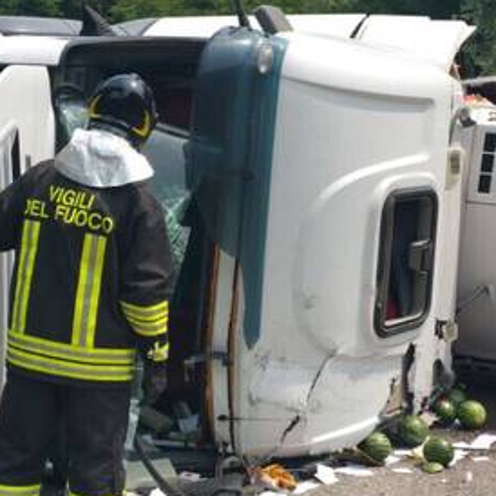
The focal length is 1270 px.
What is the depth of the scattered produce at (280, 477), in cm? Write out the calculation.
Endpoints: (258, 473), (297, 480)
Real size ≈ 16.5 cm
Size in the image = √((297 − 258)² + (480 − 473)²) = 40 px
Distance from the camera = focal length × real size ÷ size in the image = 1270 × 16.5 ÷ 40 = 523.9 cm
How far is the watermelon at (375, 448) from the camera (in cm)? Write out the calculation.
Endpoints: (366, 437), (388, 457)
Real size ≈ 13.6 cm
Size in the image = √((388 − 366)² + (457 − 437)²) = 30 px
Distance from the camera = focal length × real size ÷ size in the image = 1270 × 13.6 ÷ 30 = 575.7 cm
